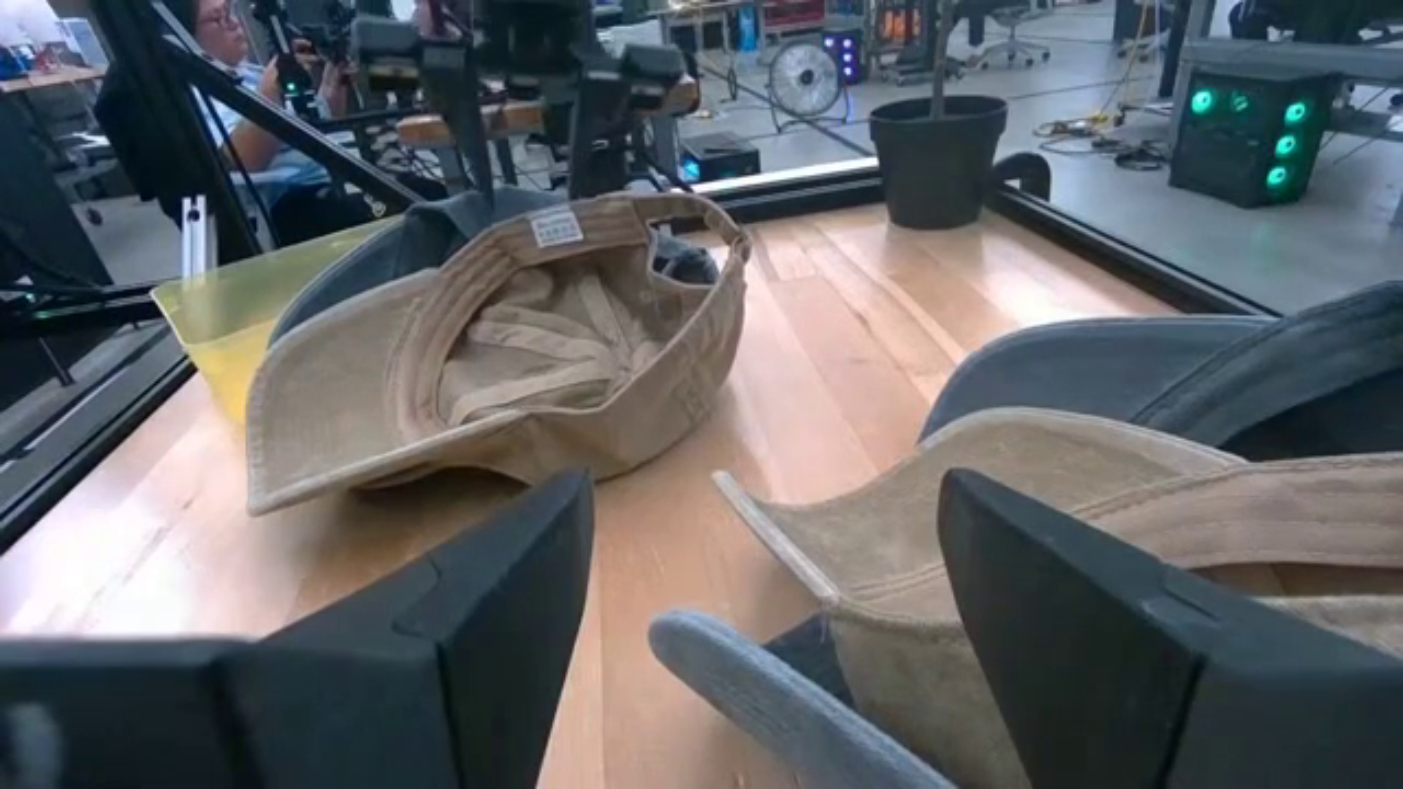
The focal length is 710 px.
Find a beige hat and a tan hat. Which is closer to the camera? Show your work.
Beige hat: at (1215, 511), depth ≈ 21.5 cm
Tan hat: at (529, 362), depth ≈ 40.4 cm
Comparison: 21.5 < 40.4
Answer: beige hat
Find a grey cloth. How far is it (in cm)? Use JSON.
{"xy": [411, 248], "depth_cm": 45.2}
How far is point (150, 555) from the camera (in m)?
0.361
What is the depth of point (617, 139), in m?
0.426
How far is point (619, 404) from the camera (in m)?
0.349
